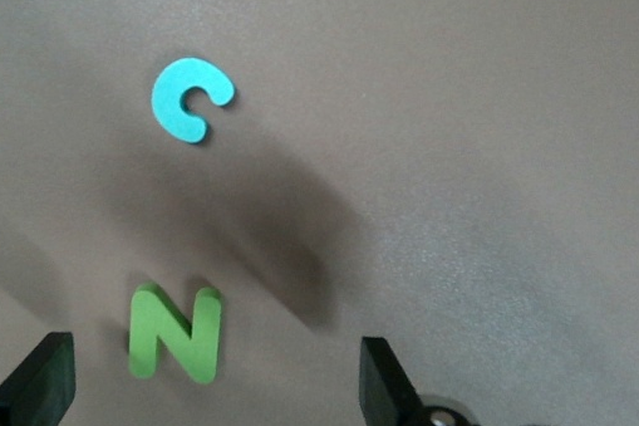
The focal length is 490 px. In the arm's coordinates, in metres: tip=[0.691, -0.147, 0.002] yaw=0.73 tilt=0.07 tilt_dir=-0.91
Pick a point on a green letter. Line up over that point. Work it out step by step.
Green letter: at (157, 319)
Spot straight below the gripper: (218, 359)
Offset right in the image ≈ -0.019 m
Offset up in the image ≈ 0.016 m
Image right, in the arm's axes = (cos(yaw), sin(yaw)) = (cos(0.73), sin(0.73)) = (0.745, 0.667)
Image up, in the arm's axes = (-sin(yaw), cos(yaw)) = (-0.667, 0.745)
Move = offset right · image right + offset up · image up = -0.019 · (0.745, 0.667) + 0.016 · (-0.667, 0.745) = (-0.025, -0.001) m
New position = tip + move = (0.691, -0.147) + (-0.025, -0.001) = (0.666, -0.148) m
Distance to move = √((-0.025)² + (-0.001)²) = 0.025 m
Already lined up (within 0.02 m)? 0.025 ≥ 0.02, so no
